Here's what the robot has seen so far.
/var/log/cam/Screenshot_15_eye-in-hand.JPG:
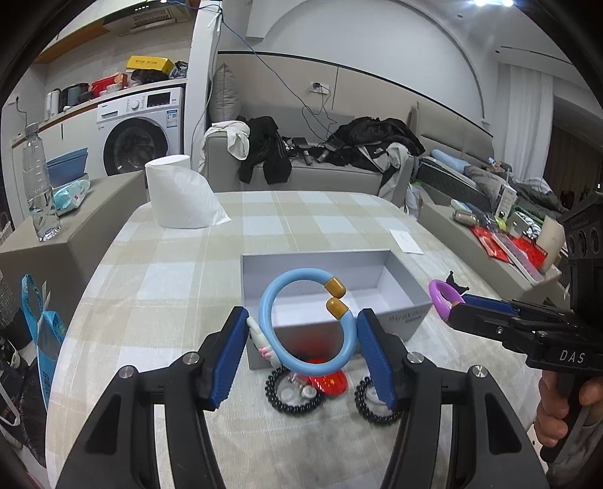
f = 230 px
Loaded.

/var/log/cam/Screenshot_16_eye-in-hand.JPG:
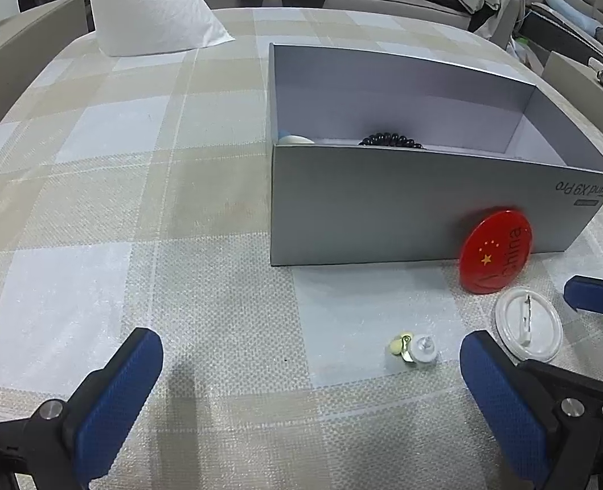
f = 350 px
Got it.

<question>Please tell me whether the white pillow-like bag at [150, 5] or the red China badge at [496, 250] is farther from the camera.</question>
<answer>white pillow-like bag</answer>
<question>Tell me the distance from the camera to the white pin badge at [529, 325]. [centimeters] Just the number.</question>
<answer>13.9</answer>
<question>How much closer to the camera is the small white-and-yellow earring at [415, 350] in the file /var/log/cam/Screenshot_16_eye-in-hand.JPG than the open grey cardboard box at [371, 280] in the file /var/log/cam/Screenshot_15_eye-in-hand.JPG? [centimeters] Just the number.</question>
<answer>17.2</answer>
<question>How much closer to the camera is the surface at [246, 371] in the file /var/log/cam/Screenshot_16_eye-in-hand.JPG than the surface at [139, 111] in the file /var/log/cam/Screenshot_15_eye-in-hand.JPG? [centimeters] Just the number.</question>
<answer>76.5</answer>
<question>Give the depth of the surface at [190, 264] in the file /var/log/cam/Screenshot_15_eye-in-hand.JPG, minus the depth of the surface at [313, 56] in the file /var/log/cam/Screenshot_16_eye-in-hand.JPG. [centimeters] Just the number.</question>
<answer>13.8</answer>
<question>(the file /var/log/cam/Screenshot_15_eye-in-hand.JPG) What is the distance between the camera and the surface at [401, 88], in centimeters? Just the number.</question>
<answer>165.7</answer>
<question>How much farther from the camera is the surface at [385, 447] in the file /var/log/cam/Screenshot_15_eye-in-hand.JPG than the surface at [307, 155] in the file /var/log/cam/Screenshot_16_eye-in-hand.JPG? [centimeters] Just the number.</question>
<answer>2.8</answer>
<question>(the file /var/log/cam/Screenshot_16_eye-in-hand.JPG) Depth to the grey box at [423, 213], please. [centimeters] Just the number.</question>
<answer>13.3</answer>
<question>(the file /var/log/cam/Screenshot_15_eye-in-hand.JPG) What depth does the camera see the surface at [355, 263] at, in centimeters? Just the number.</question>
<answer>27.3</answer>
